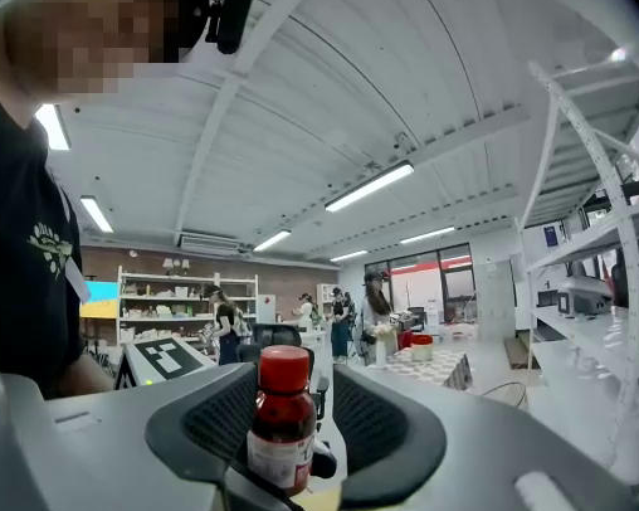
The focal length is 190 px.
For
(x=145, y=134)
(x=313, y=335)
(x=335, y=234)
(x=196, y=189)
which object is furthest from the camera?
(x=335, y=234)

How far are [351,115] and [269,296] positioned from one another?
426.6 centimetres

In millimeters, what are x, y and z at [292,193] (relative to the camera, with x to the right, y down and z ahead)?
(-392, -942, 2779)

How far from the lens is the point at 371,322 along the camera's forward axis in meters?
1.643

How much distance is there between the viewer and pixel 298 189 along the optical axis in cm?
270.9

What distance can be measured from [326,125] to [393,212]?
7.921 feet

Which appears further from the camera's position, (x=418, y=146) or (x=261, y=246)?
(x=261, y=246)

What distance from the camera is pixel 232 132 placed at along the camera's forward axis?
1.577m

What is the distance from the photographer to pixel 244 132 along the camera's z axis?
1.610 metres

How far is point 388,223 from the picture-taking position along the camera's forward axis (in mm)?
4161

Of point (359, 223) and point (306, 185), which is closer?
point (306, 185)

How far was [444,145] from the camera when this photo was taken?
5.796ft

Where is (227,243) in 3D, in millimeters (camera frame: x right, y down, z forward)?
(-2153, -304, 4115)

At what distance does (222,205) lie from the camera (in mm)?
2847

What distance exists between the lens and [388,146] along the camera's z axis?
78.40 inches

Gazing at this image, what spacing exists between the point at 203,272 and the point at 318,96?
4282mm

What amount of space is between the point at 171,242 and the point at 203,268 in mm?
1006

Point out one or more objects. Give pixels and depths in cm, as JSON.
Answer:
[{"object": "bottle", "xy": [282, 426], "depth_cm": 8.1}]
